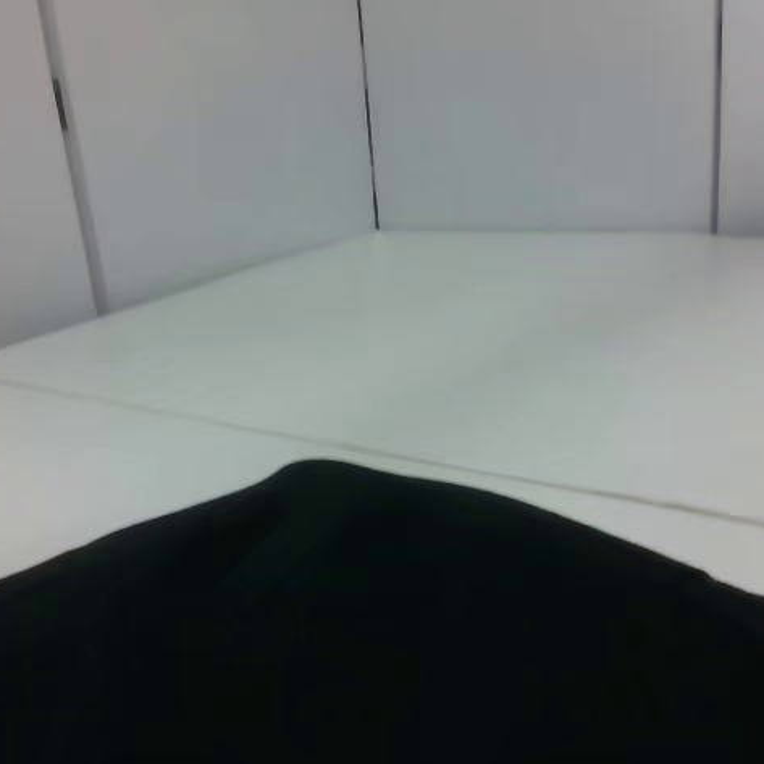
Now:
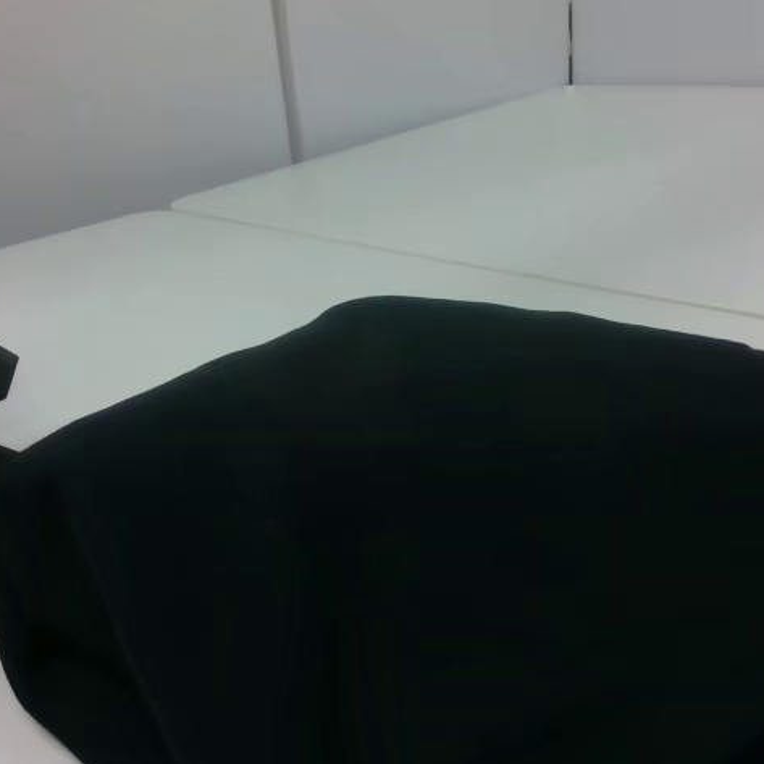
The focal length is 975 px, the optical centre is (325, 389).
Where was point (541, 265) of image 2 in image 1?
[360, 433]
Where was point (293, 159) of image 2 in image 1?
[97, 310]
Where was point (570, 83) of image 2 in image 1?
[378, 228]
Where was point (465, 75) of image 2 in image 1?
[275, 221]
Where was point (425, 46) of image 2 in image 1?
[232, 194]
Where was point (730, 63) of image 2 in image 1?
[527, 209]
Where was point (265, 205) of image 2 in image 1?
[64, 366]
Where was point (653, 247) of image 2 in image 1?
[472, 408]
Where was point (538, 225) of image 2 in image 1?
[355, 384]
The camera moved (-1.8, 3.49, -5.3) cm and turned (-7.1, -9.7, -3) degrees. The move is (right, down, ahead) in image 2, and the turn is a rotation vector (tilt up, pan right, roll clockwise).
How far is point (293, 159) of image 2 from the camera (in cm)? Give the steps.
In image 1: (97, 310)
Lens distortion: small
Without the rotation = (97, 310) rotated by (7.1, 9.7, 3) degrees = (271, 182)
Parallax in y = 182 - 159 = 23 px
Pixels from centre = 182 - 389 = -207 px
Depth = (focal length * move down - pixels from centre * move ahead) / parallax = (975 * 3.49 - (-207) * (-5.3)) / 23 = (3402.75 - 1097.1) / 23 = 2305.65 / 23 = 100.2 cm
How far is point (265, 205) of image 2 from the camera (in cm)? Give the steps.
In image 1: (64, 366)
Lens distortion: small
Without the rotation = (64, 366) rotated by (7.1, 9.7, 3) degrees = (238, 237)
Parallax in y = 237 - 205 = 32 px
Pixels from centre = 237 - 389 = -152 px
Depth = (focal length * move down - pixels from centre * move ahead) / parallax = (975 * 3.49 - (-152) * (-5.3)) / 32 = (3402.75 - 805.6) / 32 = 2597.15 / 32 = 81.2 cm
